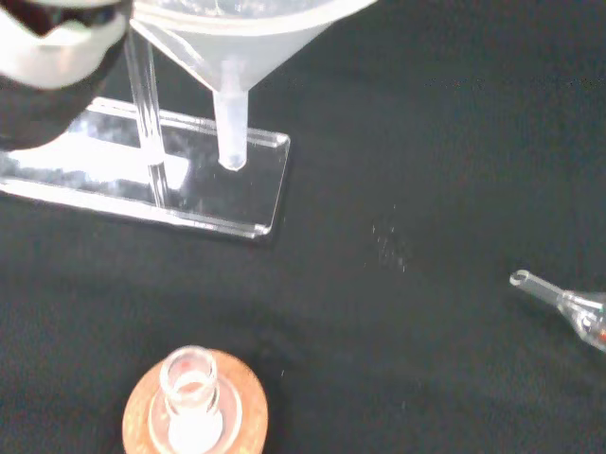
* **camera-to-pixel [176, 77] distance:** 0.504 m
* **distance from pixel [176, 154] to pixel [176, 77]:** 0.087 m
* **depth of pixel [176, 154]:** 0.457 m
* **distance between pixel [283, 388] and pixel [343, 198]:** 0.158 m
